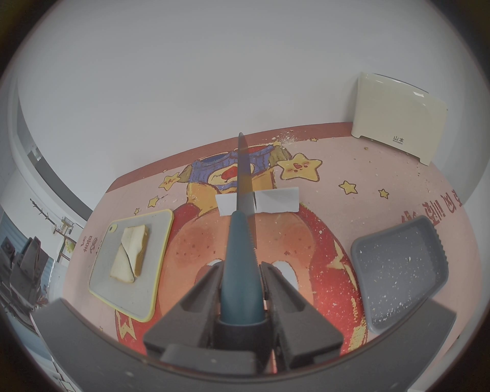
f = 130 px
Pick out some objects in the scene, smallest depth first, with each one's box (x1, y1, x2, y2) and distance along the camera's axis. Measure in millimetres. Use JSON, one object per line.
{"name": "white paper piece", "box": [215, 187, 299, 216], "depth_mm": 176}
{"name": "bread slice", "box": [121, 225, 149, 277], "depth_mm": 197}

